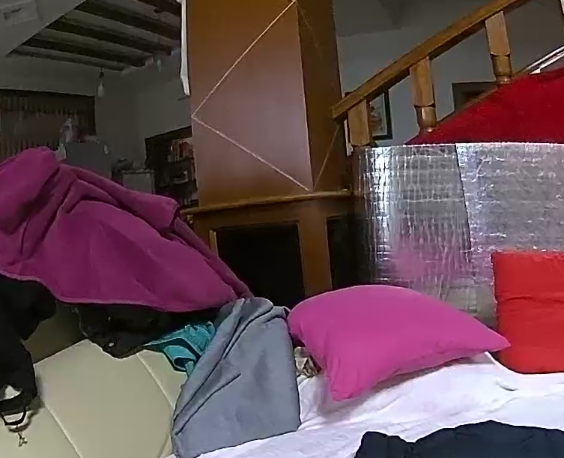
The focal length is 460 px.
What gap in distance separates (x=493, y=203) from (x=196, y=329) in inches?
34.76

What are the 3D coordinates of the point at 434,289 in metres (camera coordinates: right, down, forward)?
(0.458, 0.173, 1.328)

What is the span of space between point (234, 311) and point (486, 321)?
0.761 m

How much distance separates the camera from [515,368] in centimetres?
97.0

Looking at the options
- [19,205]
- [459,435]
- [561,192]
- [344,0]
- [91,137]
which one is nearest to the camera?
[459,435]

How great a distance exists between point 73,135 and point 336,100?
13.444 ft

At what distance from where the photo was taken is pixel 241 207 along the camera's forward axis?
4.286 ft

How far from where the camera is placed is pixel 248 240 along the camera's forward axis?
132.5 cm

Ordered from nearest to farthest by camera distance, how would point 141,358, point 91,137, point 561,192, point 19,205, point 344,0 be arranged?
point 19,205 < point 141,358 < point 561,192 < point 344,0 < point 91,137

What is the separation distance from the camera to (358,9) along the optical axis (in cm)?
409.3

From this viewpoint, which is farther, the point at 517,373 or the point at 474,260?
the point at 474,260

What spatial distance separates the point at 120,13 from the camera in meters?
3.679

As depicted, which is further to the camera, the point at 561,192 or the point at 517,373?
the point at 561,192

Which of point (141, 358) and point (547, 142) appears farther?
point (547, 142)

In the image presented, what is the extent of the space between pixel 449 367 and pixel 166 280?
23.67 inches

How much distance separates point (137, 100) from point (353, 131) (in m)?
4.443

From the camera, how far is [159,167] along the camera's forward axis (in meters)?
5.182

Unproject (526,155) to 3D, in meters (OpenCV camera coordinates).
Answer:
(0.675, -0.241, 1.174)

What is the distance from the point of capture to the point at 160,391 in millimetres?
835

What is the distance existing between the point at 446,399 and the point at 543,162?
0.758 meters

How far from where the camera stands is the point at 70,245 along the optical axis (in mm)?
781

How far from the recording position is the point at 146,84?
16.802 feet

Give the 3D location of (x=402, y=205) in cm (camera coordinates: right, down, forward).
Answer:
(35.3, -7.6, 134.4)
